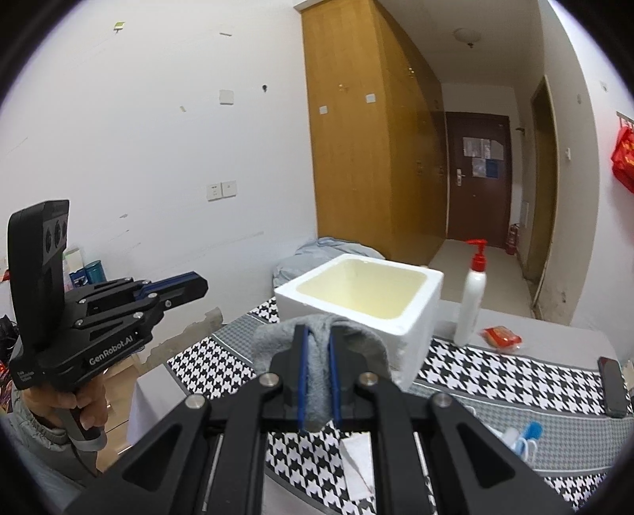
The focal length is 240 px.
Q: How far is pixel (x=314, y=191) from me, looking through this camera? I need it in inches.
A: Approximately 67 in.
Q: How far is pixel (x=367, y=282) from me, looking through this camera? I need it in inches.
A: About 16 in from the camera.
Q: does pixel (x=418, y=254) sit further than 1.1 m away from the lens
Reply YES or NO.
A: YES
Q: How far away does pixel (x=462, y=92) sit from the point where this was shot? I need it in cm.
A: I'd say 243 cm.
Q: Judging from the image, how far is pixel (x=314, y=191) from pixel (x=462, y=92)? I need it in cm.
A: Straight line: 312 cm.
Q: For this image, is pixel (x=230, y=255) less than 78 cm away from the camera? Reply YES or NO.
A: NO
